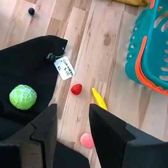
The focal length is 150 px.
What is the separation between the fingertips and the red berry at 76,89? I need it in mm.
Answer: 230 mm
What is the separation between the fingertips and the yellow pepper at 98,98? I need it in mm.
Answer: 250 mm
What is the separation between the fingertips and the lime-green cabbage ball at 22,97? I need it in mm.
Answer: 195 mm
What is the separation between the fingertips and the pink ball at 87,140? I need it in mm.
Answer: 242 mm
